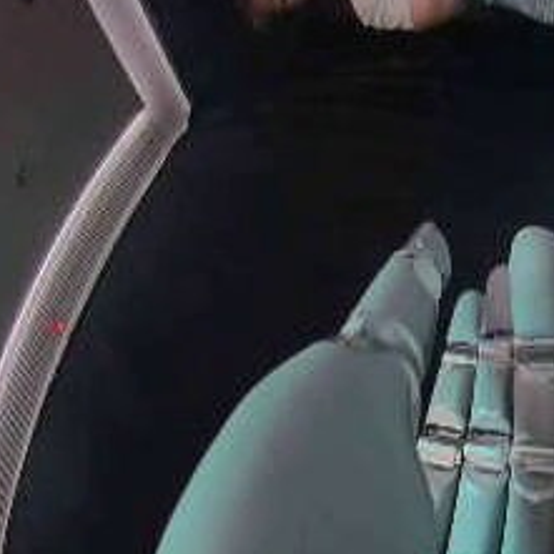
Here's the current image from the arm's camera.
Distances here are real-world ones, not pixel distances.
Between the spot at x=397, y=56 and the spot at x=139, y=246, the distance is 135 centimetres.
Between the spot at x=96, y=522 and the spot at x=141, y=515, the distance is 24 centimetres.
Between the spot at x=191, y=251 and the spot at x=289, y=38, the distance is 97 centimetres.
The scene depth at the spot at x=139, y=246 is 160 centimetres.
The spot at x=191, y=251 sits 138 centimetres from the camera.
The distance between the lens and the spot at x=141, y=515 is 91 centimetres.
For the spot at x=96, y=522 versus the spot at x=289, y=38, closer to the camera is the spot at x=96, y=522.
